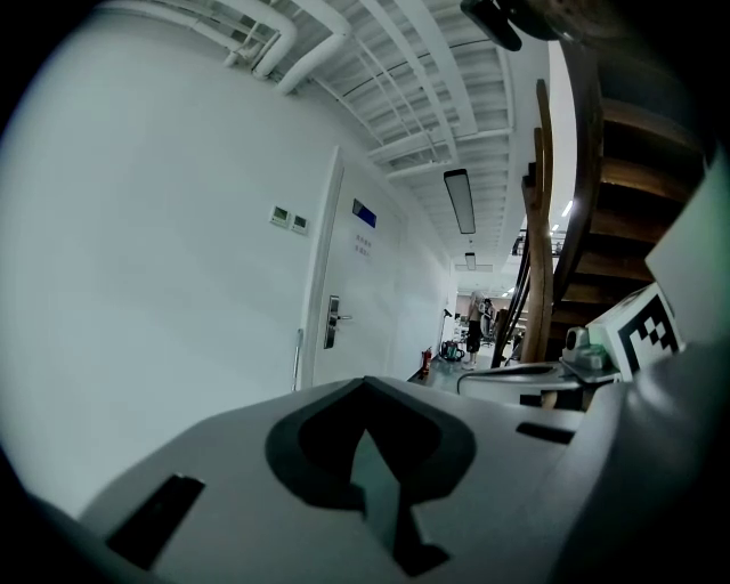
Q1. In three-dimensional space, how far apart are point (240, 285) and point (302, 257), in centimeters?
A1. Best guess: 31.1 centimeters.

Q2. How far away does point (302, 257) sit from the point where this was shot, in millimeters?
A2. About 770 millimeters from the camera.

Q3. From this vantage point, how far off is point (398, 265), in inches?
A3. 62.7 inches.

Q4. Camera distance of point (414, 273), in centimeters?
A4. It's roughly 195.9 centimeters from the lens.

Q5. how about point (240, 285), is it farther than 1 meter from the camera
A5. No.

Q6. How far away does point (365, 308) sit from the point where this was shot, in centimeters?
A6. Approximately 122.2 centimeters.

